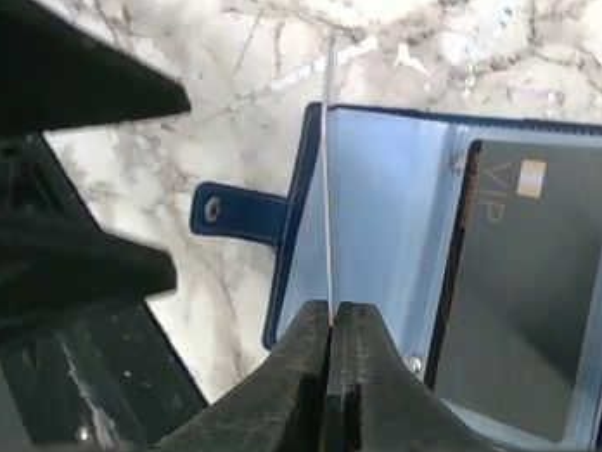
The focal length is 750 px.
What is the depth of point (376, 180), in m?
0.27
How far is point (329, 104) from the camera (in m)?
0.31
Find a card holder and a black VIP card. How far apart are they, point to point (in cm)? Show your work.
Card holder: at (397, 148), depth ~ 27.0 cm
Black VIP card: at (533, 210), depth ~ 22.9 cm
Gap in the image plane ~ 4.7 cm
Depth gap = 27.0 - 22.9 = 4.1 cm
Distance = sqrt(gap in the image plane**2 + depth gap**2) = sqrt(4.7**2 + 4.1**2) = 6.2 cm
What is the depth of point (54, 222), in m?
0.19
